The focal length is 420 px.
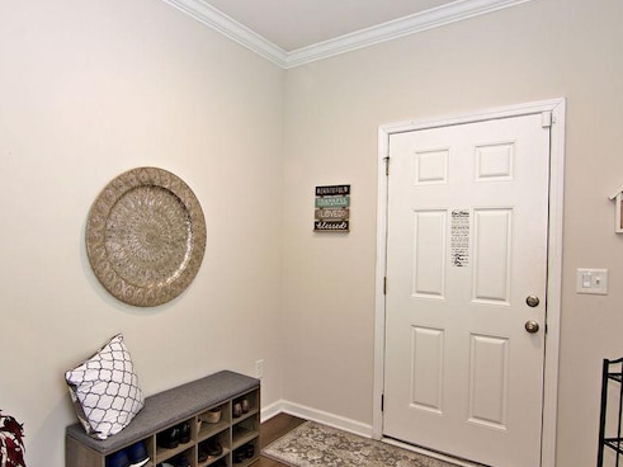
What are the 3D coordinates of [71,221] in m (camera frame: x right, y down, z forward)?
(-1.11, -0.05, 1.92)

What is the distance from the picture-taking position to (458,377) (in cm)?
252

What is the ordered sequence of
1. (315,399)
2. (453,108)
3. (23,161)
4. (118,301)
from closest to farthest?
1. (23,161)
2. (118,301)
3. (453,108)
4. (315,399)

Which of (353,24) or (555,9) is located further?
(353,24)

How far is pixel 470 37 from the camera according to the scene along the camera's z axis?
2.54 metres

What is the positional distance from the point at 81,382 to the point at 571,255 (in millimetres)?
2440

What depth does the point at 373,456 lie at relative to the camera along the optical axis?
2.57 meters

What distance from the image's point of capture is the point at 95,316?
200 centimetres

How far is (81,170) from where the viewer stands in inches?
77.2

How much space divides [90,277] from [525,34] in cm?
259

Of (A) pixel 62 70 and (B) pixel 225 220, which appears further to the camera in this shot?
(B) pixel 225 220

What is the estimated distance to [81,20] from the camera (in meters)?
1.98

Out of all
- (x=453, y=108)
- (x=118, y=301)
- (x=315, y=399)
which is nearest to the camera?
(x=118, y=301)

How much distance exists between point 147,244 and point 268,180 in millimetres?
1148

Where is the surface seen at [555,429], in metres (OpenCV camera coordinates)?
(1.29, 1.04, 2.24)

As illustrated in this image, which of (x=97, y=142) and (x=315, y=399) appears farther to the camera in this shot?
(x=315, y=399)

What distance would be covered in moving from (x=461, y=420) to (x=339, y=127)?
6.70ft

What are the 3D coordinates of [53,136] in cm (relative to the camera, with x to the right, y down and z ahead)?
(-115, -43, 186)

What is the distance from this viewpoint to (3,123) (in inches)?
66.9

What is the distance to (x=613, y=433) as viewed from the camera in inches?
83.0

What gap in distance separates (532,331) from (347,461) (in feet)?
4.29

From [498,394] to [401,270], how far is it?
887 millimetres

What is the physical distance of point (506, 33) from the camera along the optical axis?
243 centimetres
